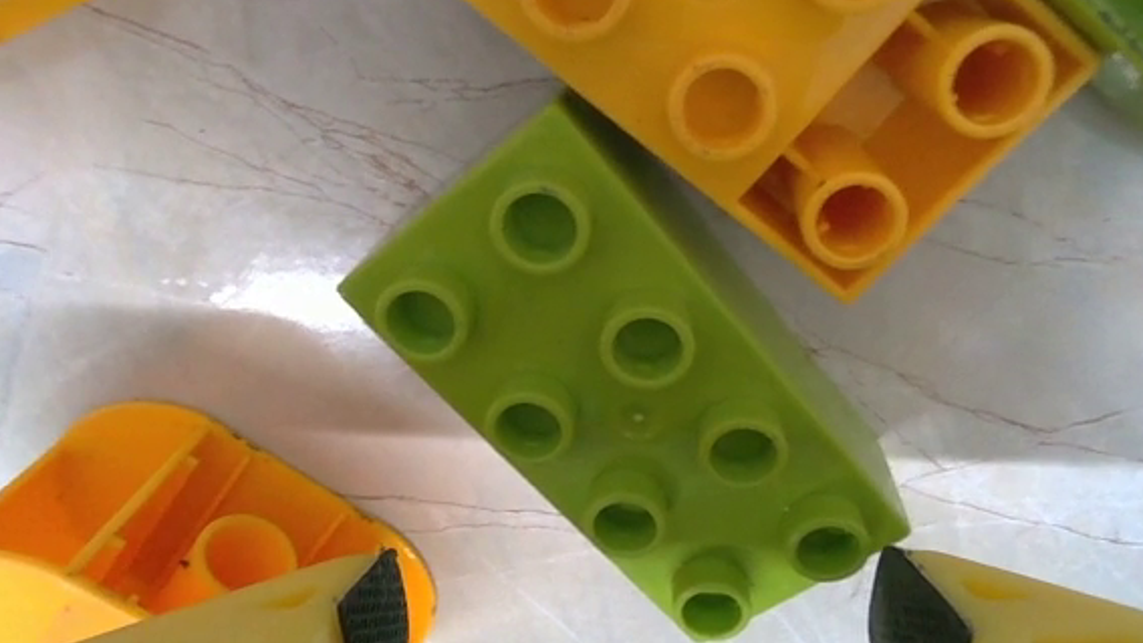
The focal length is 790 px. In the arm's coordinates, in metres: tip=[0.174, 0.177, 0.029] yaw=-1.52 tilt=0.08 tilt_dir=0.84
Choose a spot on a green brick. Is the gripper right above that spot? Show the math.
Green brick: pixel (633, 414)
Going straight down, the gripper lands at: (637, 577)
Error right in the picture ≈ -0.001 m
Error up in the picture ≈ 0.023 m
Picture right, in the arm's axes = (cos(yaw), sin(yaw)) = (cos(-1.52), sin(-1.52)) = (0.051, -0.999)
Picture up, in the arm's axes = (-sin(yaw), cos(yaw)) = (0.999, 0.051)
Move = error right * picture right + error up * picture up = -0.001 * (0.051, -0.999) + 0.023 * (0.999, 0.051) = (0.023, 0.002) m
Goal = tip + move = (0.174, 0.177) + (0.023, 0.002) = (0.197, 0.179) m
Distance to move = sqrt(0.023^2 + 0.002^2) = 0.023 m
Lined up (within 0.02 m)? 0.023 >= 0.02, so no
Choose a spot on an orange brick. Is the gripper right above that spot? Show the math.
Orange brick: pixel (712, 11)
Going straight down, the gripper lands at: (637, 577)
Error right in the picture ≈ 0.006 m
Error up in the picture ≈ 0.064 m
Picture right, in the arm's axes = (cos(yaw), sin(yaw)) = (cos(-1.52), sin(-1.52)) = (0.051, -0.999)
Picture up, in the arm's axes = (-sin(yaw), cos(yaw)) = (0.999, 0.051)
Move = error right * picture right + error up * picture up = 0.006 * (0.051, -0.999) + 0.064 * (0.999, 0.051) = (0.064, -0.003) m
Goal = tip + move = (0.174, 0.177) + (0.064, -0.003) = (0.238, 0.174) m
Distance to move = sqrt(0.064^2 + (-0.003)^2) = 0.064 m
Lined up (within 0.02 m)? 0.064 >= 0.02, so no
